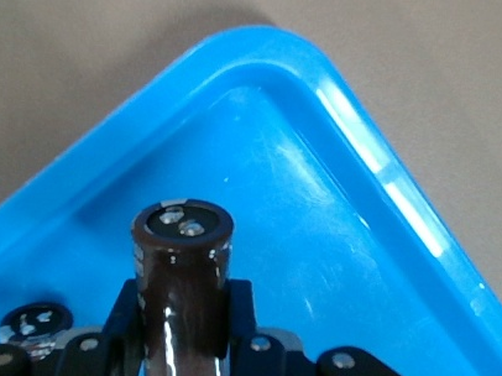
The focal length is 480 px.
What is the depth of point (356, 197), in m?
0.21
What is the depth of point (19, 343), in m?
0.19
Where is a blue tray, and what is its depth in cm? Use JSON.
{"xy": [252, 126], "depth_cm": 20.2}
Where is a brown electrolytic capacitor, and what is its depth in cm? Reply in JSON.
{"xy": [181, 236], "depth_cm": 13.7}
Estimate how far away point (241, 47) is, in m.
0.16
